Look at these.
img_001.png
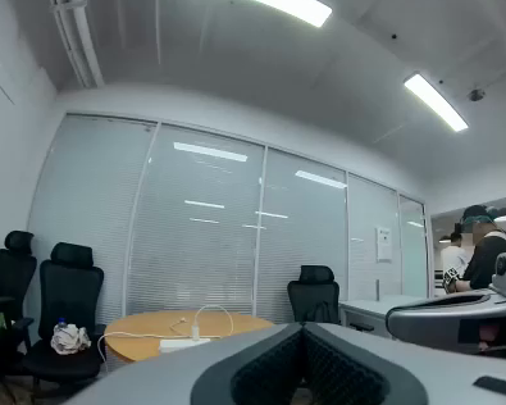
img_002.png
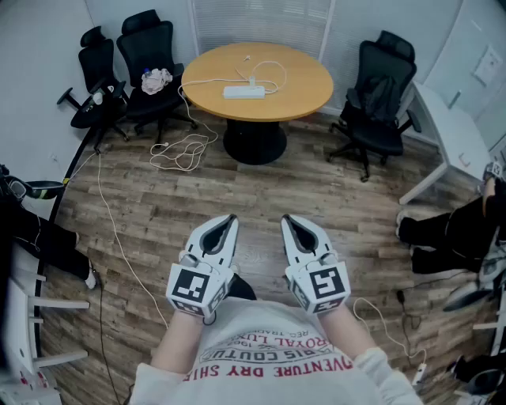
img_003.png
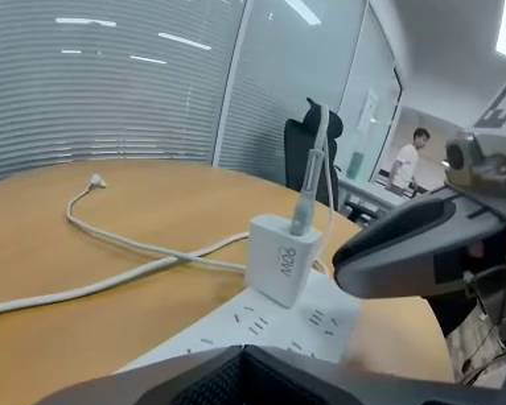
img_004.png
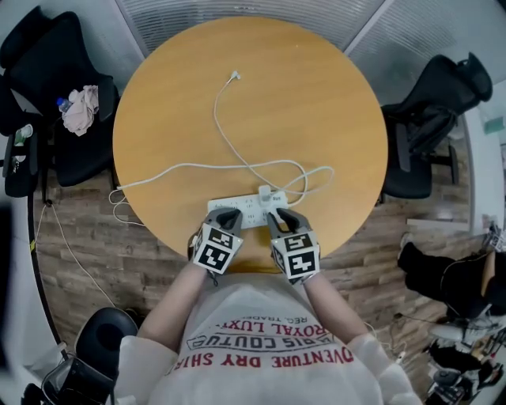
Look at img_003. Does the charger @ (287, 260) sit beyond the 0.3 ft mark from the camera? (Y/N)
Y

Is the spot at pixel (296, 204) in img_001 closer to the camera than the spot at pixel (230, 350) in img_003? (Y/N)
N

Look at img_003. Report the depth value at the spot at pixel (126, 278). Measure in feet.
0.5 ft

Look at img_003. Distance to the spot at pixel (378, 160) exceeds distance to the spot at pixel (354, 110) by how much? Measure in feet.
4.1 ft

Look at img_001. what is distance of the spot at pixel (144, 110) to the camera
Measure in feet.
6.2 ft

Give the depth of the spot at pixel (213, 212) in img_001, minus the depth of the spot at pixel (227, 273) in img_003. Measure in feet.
5.1 ft

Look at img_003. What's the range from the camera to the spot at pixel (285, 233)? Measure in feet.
0.4 ft

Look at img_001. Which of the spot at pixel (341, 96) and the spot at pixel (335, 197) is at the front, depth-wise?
The spot at pixel (335, 197)

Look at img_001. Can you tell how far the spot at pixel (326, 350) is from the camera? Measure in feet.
0.2 ft

